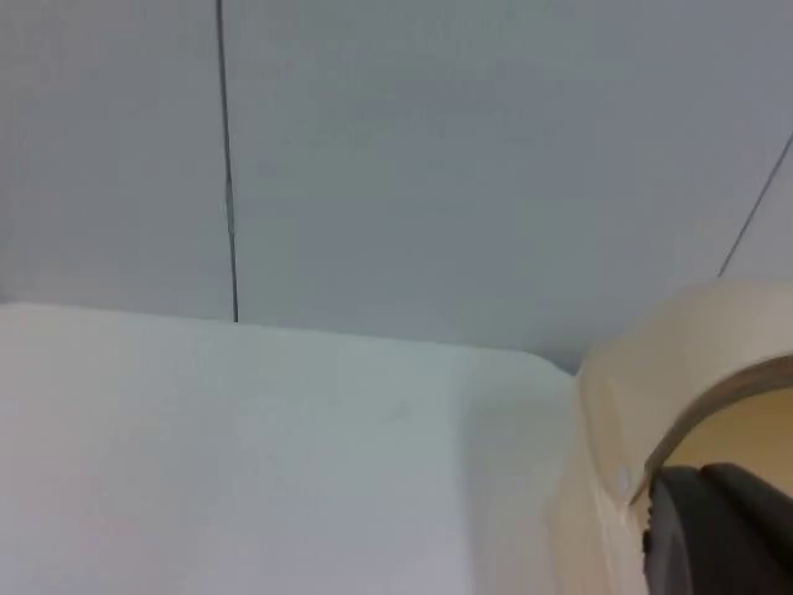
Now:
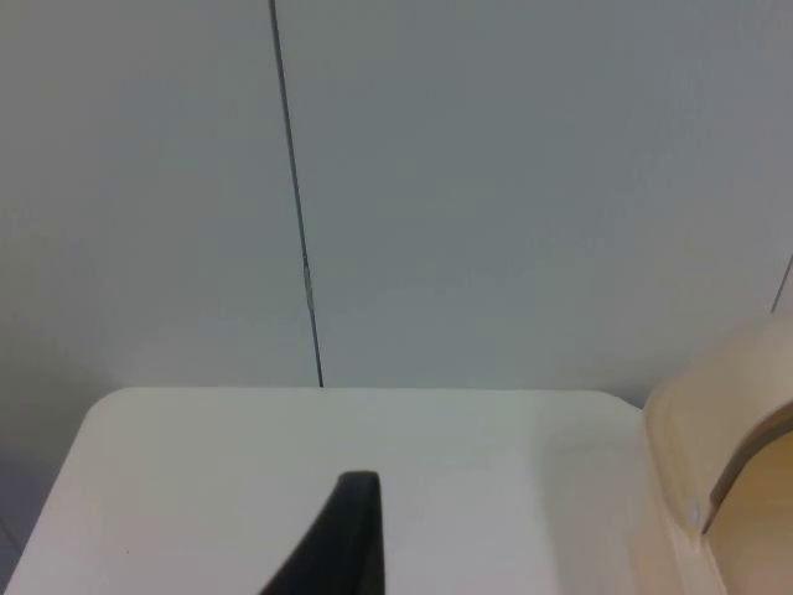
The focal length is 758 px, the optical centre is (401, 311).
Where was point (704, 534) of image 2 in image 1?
[632, 505]
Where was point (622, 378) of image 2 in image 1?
[555, 341]
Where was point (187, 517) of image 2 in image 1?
[68, 447]
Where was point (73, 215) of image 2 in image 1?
out of view
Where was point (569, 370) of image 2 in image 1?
[502, 327]
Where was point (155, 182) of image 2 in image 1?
[59, 61]
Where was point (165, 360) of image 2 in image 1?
[59, 272]
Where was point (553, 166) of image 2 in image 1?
[512, 99]
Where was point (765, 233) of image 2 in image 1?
[721, 200]
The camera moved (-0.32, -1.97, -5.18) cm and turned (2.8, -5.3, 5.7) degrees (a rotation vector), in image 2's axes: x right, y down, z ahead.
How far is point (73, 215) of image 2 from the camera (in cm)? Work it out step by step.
Same point in image 1: out of view, so can't triangulate
Depth ≈ 60.0 cm
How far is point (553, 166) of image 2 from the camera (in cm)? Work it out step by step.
Same point in image 1: (512, 99)
Lens distortion: small
Without the rotation = (512, 99) rotated by (-2.8, 5.3, -5.7) degrees = (563, 122)
Parallax in y = 122 - 166 = -44 px
Pixels from centre = 122 - 311 = -189 px
Depth = (focal length × move down - pixels from centre × move ahead) / parallax = (758 × (-1.97) - (-189) × (-5.18)) / (-44) = (-1493.26 - 979.02) / (-44) = -2472.28 / (-44) = 56.2 cm
